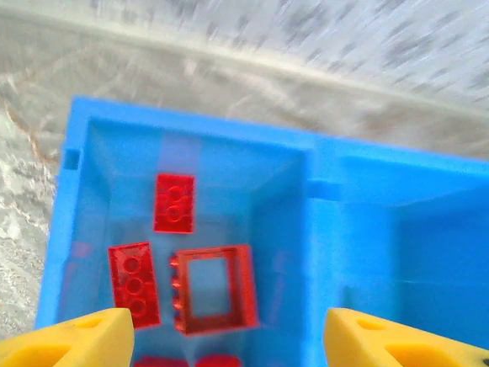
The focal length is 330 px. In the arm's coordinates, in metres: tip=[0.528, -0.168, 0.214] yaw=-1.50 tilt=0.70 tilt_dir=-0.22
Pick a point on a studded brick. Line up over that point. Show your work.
Studded brick: pixel (172, 202)
Where the gripper would land: (177, 293)
Offset right in the image ≈ -0.006 m
Offset up in the image ≈ 0.072 m
Image right, in the arm's axes = (cos(yaw), sin(yaw)) = (cos(-1.50), sin(-1.50)) = (0.071, -0.997)
Image up, in the arm's axes = (-sin(yaw), cos(yaw)) = (0.997, 0.071)
Move = offset right × image right + offset up × image up = -0.006 × (0.071, -0.997) + 0.072 × (0.997, 0.071) = (0.071, 0.011) m
Target = tip + move = (0.528, -0.168) + (0.071, 0.011) = (0.599, -0.157) m
Length of the move = √(0.071² + 0.011²) = 0.072 m
Already lined up (within 0.02 m)? 0.072 ≥ 0.02, so no
